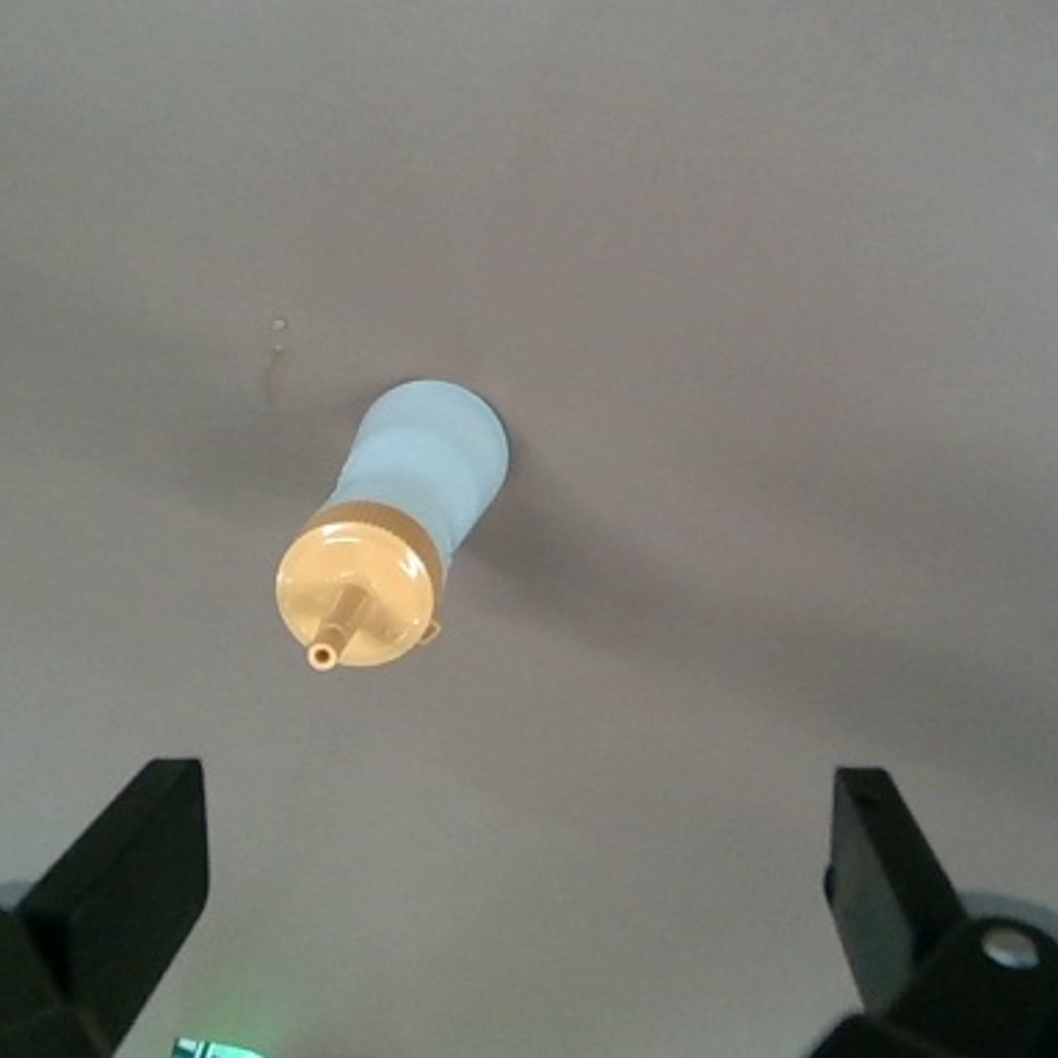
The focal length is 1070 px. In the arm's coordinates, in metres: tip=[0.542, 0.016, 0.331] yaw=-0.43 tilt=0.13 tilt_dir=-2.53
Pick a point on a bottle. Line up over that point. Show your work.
Bottle: pixel (360, 575)
Where the gripper would land: (615, 362)
Error right in the picture ≈ -0.077 m
Error up in the picture ≈ -0.040 m
Picture right, in the arm's axes = (cos(yaw), sin(yaw)) = (cos(-0.43), sin(-0.43)) = (0.909, -0.417)
Picture up, in the arm's axes = (-sin(yaw), cos(yaw)) = (0.417, 0.909)
Move = error right × picture right + error up × picture up = -0.077 × (0.909, -0.417) + (-0.040) × (0.417, 0.909) = (-0.087, -0.004) m
Goal = tip + move = (0.542, 0.016) + (-0.087, -0.004) = (0.455, 0.012) m
Length of the move = √((-0.087)² + (-0.004)²) = 0.087 m
Lined up to begin with (within 0.02 m)? 0.087 ≥ 0.02, so no
